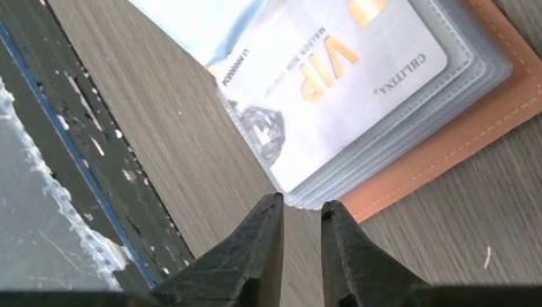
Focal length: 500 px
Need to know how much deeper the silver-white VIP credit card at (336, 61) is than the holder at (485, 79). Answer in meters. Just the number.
0.023
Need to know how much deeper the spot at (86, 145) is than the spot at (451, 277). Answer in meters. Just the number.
0.139
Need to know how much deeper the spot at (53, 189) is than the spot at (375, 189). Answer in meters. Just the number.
0.193
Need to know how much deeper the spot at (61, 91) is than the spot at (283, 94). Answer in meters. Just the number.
0.137
